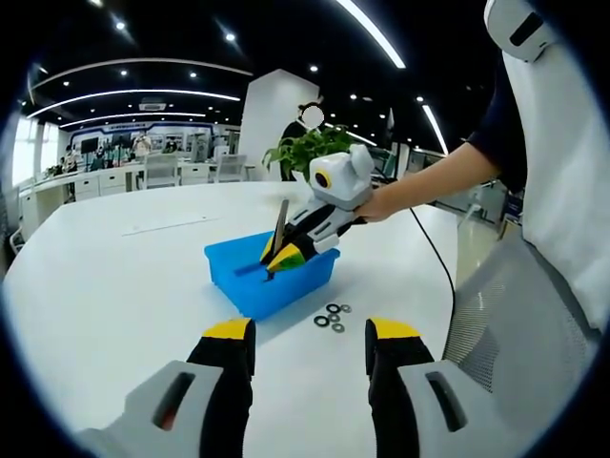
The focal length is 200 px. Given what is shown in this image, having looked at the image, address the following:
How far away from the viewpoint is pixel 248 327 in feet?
0.310

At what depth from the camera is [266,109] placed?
3003 mm

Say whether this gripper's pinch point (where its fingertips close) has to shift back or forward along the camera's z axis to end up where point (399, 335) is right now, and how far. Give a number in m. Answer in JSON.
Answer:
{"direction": "back", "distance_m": 0.032}

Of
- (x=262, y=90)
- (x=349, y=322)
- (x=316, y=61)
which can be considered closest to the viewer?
(x=349, y=322)

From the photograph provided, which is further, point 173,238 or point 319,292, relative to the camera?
point 173,238

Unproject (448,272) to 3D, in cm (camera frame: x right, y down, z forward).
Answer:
(32.6, 9.9, 38.2)

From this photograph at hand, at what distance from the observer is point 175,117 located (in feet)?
13.630

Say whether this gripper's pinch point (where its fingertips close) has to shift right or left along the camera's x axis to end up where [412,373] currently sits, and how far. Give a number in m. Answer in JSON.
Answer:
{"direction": "right", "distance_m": 0.034}

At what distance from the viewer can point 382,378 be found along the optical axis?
0.203 feet

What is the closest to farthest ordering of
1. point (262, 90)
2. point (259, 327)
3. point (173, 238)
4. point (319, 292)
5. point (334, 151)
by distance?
point (259, 327) < point (319, 292) < point (173, 238) < point (334, 151) < point (262, 90)

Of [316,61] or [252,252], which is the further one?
[316,61]

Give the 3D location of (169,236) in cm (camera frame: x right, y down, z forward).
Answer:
(-30.9, 1.3, 36.7)

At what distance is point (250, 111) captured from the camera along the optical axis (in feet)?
10.771

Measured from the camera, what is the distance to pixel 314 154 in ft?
2.282

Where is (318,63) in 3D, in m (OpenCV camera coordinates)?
(0.173, -2.969, 2.680)

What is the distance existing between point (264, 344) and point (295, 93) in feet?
12.743

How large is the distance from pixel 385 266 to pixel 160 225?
0.537m

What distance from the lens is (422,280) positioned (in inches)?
13.64

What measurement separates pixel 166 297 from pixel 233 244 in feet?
0.419

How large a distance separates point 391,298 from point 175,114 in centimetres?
645.1

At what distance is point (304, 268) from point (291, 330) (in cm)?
7.8

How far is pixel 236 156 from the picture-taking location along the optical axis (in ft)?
9.072

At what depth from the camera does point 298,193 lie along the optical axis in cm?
105.2

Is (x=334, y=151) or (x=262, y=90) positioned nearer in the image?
(x=334, y=151)

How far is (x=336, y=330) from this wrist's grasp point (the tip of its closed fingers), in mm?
119

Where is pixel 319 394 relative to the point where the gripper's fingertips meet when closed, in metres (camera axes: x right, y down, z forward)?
(0.006, 0.085, 0.017)

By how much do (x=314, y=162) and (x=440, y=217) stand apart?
4.092ft
